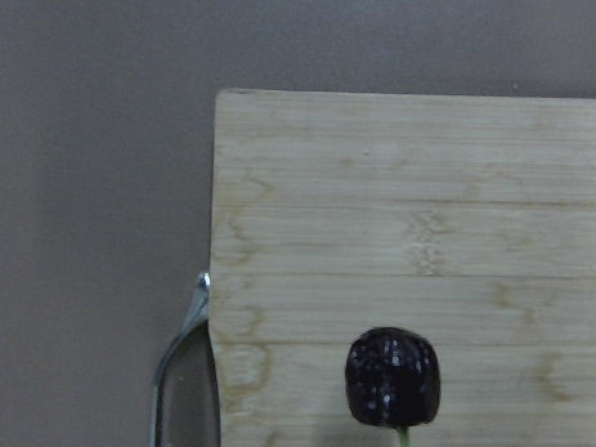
The range from the camera to the point at (x=354, y=151) is 20 centimeters.
The range from the camera to the point at (x=267, y=311) is 20 centimeters.
The range from the camera to the point at (x=247, y=28) is 23 centimeters.
The range from the camera to the point at (x=469, y=250) is 20 centimeters.
The range from the camera to the point at (x=3, y=63) is 23 centimeters.
The range from the camera to the point at (x=16, y=369) is 22 centimeters.
